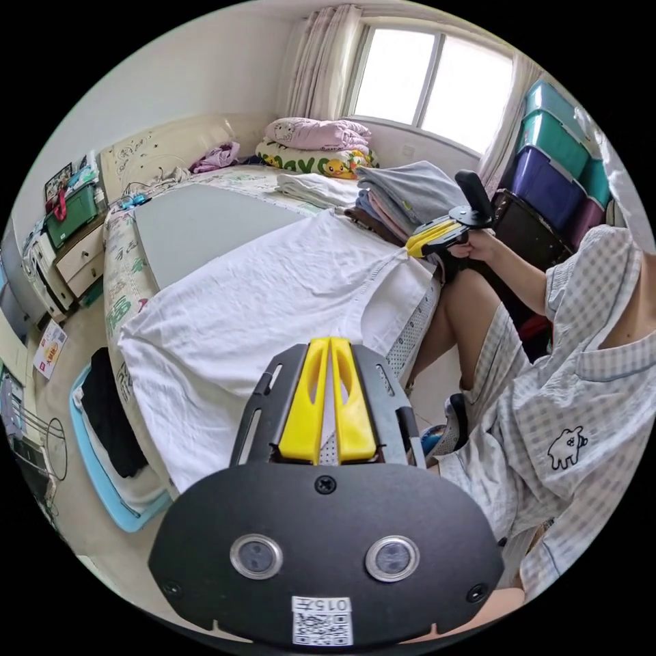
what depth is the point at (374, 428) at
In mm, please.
67
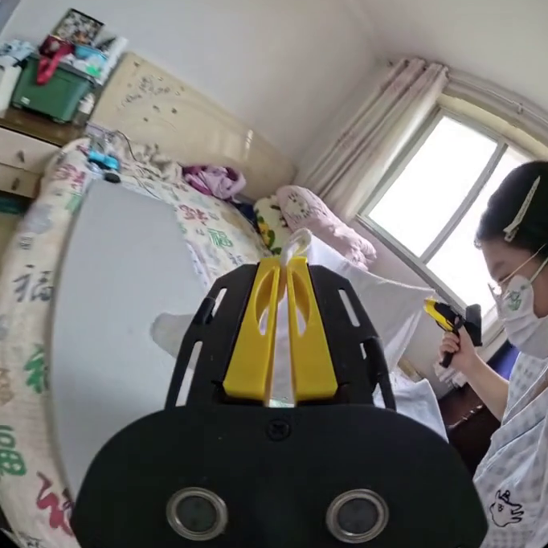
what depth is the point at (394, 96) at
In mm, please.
1422
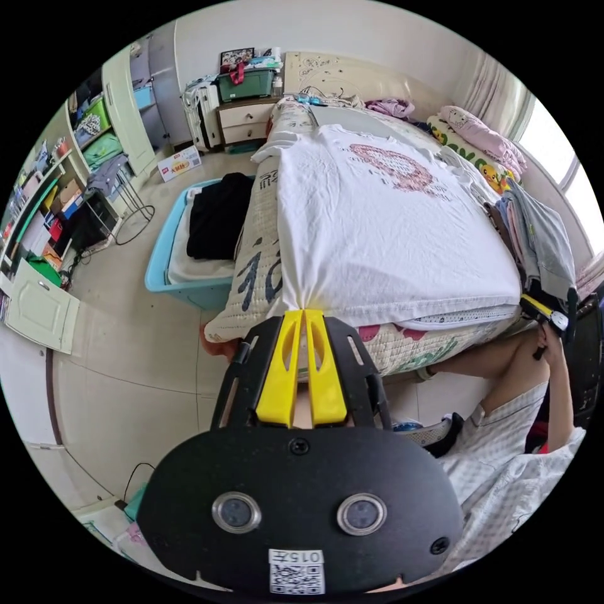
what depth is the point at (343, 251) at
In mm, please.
180
